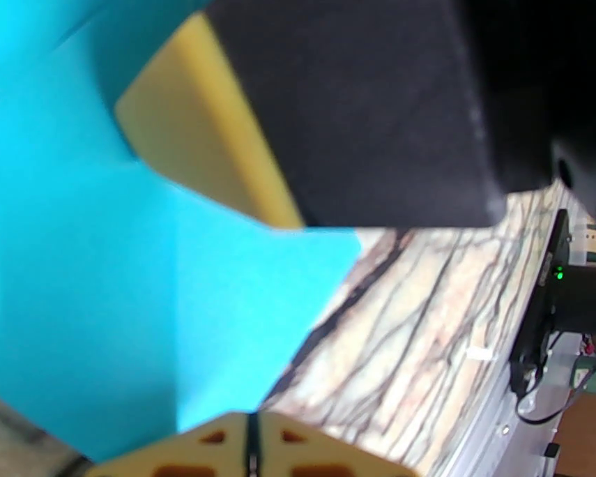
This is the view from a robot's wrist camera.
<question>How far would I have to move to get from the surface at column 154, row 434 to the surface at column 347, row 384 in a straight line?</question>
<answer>7.6 cm.</answer>
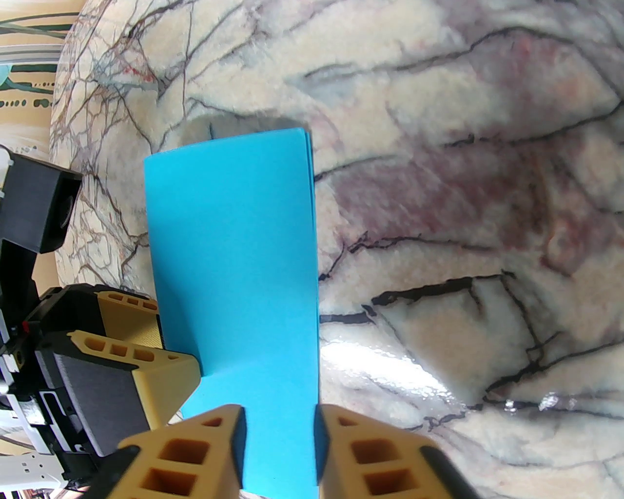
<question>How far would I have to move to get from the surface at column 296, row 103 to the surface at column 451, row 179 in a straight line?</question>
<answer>6.5 cm.</answer>
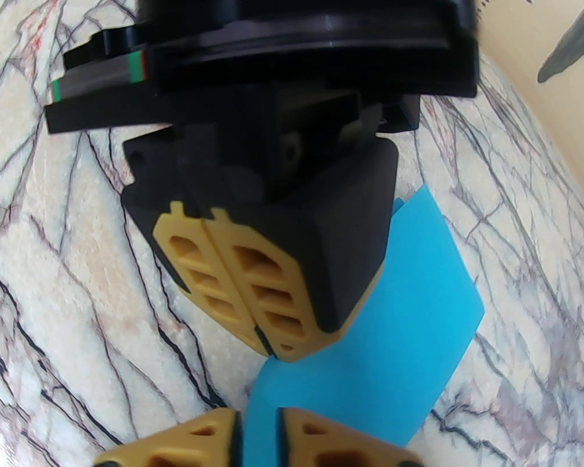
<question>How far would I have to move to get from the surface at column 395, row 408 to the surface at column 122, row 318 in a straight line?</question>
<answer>13.6 cm.</answer>
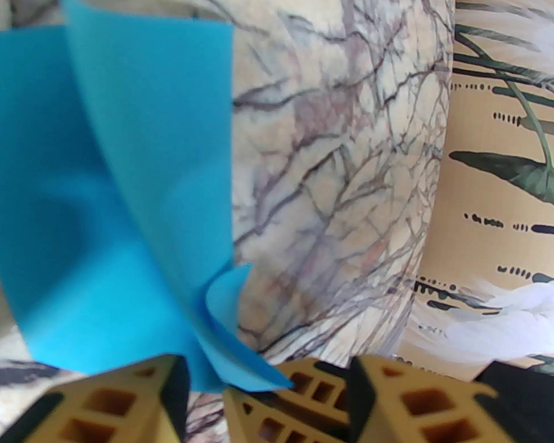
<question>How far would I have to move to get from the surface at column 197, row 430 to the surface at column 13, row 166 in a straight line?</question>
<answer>17.5 cm.</answer>
